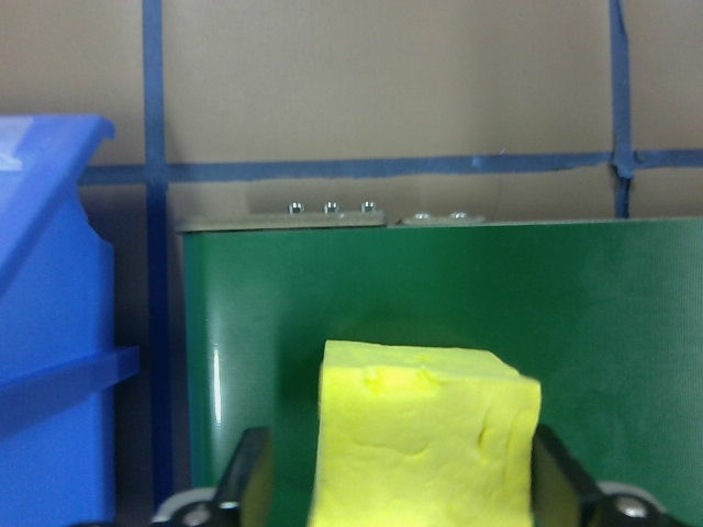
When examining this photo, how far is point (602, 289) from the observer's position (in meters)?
0.192

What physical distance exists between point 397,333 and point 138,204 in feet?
0.495

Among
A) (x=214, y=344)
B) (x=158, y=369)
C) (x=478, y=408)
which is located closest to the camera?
(x=478, y=408)

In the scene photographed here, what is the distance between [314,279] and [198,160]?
4.24 inches

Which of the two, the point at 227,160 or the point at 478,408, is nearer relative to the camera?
the point at 478,408

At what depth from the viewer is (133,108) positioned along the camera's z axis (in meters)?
0.255

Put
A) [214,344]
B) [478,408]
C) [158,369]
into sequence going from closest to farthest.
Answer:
[478,408] → [214,344] → [158,369]

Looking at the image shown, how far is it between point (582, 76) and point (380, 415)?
21.2cm

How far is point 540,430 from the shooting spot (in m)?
0.138

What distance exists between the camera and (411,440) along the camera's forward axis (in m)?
0.137

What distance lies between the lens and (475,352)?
183 mm

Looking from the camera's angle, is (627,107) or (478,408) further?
(627,107)

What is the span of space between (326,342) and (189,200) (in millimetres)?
117

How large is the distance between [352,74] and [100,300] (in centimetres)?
16.3

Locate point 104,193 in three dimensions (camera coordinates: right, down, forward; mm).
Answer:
(-126, -35, 255)

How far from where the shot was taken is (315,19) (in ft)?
0.830

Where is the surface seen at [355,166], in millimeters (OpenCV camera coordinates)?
(0, -49, 255)

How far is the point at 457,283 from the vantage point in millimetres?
191

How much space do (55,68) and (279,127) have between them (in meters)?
0.116

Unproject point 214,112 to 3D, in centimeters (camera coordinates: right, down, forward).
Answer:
(-7.1, -7.6, 25.5)

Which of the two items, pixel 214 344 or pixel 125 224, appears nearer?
pixel 214 344

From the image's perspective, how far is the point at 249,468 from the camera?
12.4 cm

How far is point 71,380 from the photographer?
197mm
